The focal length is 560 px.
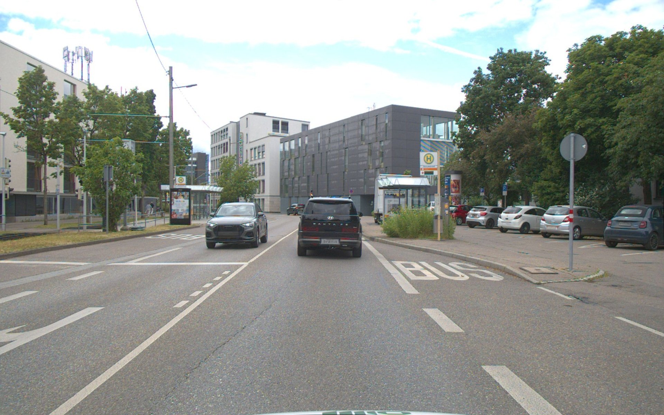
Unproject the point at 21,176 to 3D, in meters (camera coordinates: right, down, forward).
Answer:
(-26.31, -2.22, 46.47)

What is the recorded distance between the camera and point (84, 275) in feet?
39.6

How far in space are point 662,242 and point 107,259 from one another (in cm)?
1822

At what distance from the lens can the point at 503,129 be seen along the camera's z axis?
37734 mm

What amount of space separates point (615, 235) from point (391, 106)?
166 ft

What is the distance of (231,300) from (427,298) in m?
3.16

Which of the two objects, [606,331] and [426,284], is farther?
[426,284]

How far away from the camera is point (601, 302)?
8.89m

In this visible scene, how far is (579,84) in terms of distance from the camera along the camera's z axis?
29.1 meters

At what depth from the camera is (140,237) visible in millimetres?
25758

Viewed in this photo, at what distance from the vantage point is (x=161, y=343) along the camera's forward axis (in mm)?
6064

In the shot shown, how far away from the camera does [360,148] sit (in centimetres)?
7600

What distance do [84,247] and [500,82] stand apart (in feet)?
107

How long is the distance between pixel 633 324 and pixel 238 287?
6311 millimetres

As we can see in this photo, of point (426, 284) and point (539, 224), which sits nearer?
point (426, 284)

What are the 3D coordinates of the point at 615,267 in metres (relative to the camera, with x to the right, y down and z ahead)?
(6.72, 1.46, 13.51)

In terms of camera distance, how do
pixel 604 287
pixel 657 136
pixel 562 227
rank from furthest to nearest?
pixel 562 227, pixel 657 136, pixel 604 287

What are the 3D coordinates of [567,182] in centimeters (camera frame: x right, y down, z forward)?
(1386, -126, 3361)

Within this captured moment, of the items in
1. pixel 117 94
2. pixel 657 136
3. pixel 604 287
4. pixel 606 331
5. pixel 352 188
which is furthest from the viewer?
pixel 352 188

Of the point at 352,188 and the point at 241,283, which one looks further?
the point at 352,188

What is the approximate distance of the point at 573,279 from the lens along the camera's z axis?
11.3 m

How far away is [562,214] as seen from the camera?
81.1ft

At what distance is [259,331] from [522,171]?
32.2 meters
